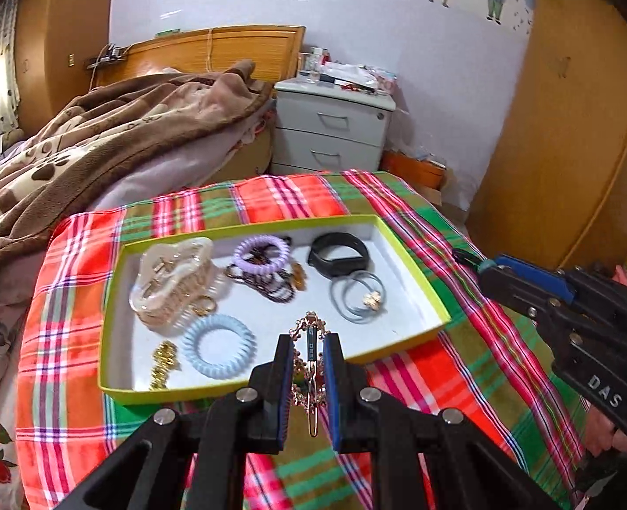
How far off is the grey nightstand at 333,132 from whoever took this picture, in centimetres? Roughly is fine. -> I'd estimate 86 centimetres.
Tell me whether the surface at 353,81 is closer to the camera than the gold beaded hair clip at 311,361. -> no
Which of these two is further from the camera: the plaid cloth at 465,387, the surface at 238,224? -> The surface at 238,224 is further away.
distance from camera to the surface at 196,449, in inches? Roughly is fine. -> It's roughly 2 inches from the lens.
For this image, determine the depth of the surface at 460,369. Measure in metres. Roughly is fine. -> It's about 0.21 metres away.
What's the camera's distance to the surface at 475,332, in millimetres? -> 239 millimetres from the camera.
